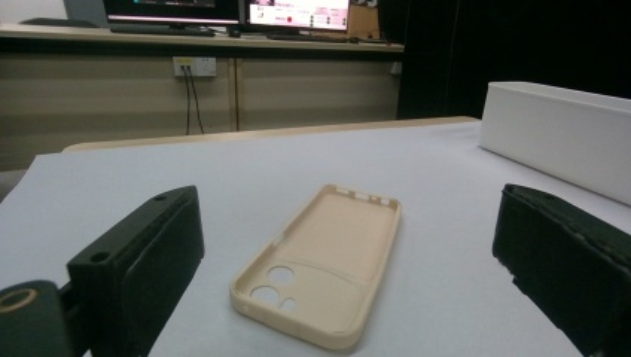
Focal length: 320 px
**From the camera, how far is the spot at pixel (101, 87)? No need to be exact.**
50 inches.

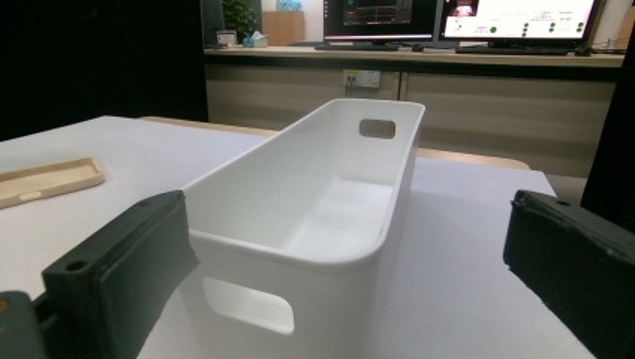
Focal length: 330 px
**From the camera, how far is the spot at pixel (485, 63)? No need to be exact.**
41 inches.

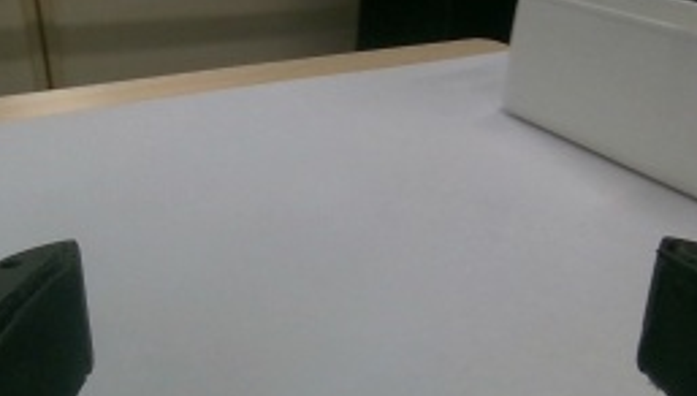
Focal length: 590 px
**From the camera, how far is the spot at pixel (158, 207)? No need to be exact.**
12 inches.

